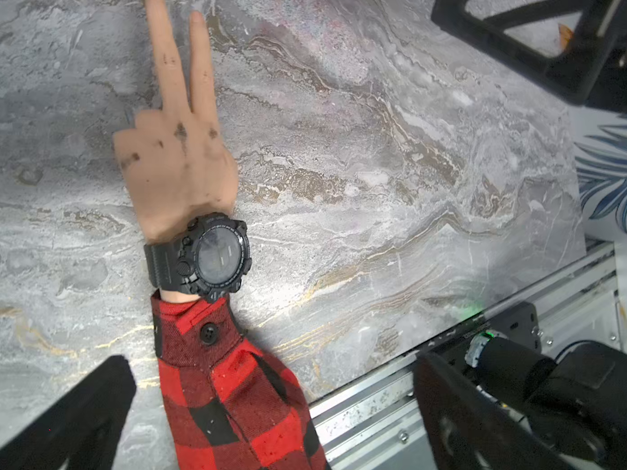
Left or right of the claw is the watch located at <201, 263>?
left
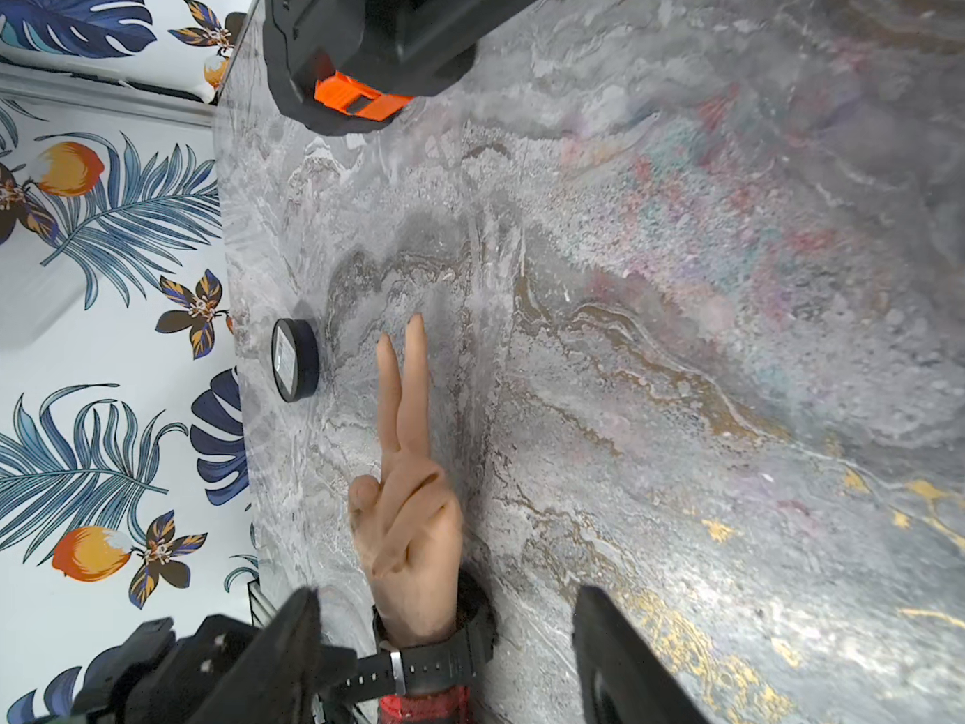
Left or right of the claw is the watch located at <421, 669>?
left
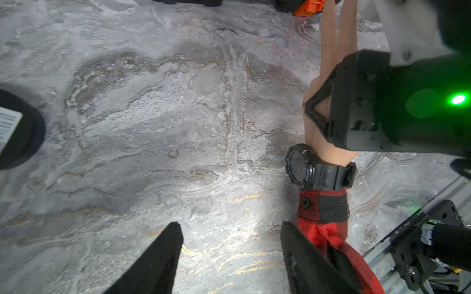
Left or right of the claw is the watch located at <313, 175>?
right
